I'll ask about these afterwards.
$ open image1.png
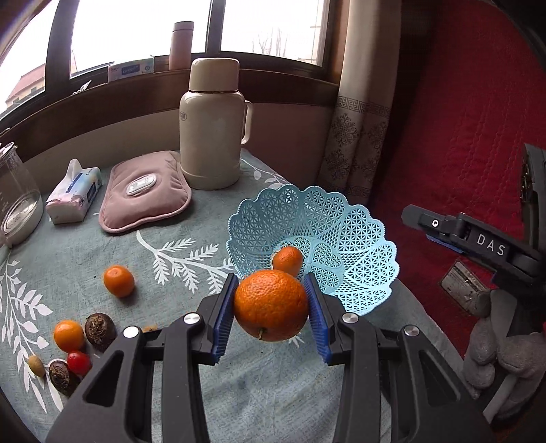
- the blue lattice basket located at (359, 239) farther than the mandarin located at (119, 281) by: 11.1 cm.
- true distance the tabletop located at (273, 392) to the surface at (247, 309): 13.8 cm.
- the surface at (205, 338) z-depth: 6.7 cm.
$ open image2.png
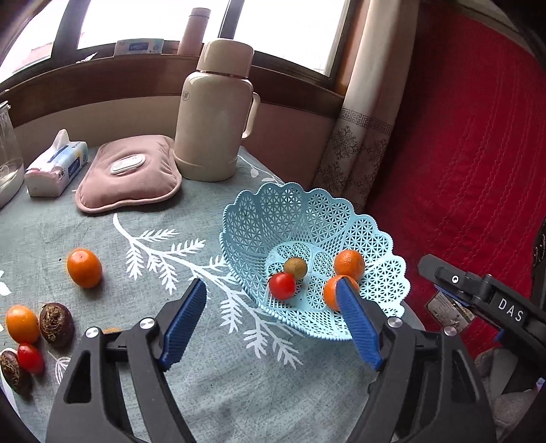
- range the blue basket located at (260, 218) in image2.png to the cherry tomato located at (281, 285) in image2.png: 9.7 cm.
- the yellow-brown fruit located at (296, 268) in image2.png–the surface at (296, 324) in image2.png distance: 9.2 cm.
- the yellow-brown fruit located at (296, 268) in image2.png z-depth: 21.8 cm.
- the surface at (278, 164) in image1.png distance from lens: 82.1 cm.
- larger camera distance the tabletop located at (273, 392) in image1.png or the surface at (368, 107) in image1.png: The surface at (368, 107) in image1.png.
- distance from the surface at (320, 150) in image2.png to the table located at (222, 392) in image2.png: 93.6 cm.
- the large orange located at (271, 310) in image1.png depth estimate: 8.8 cm.
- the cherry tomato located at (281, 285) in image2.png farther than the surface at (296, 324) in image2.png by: 6.4 cm.
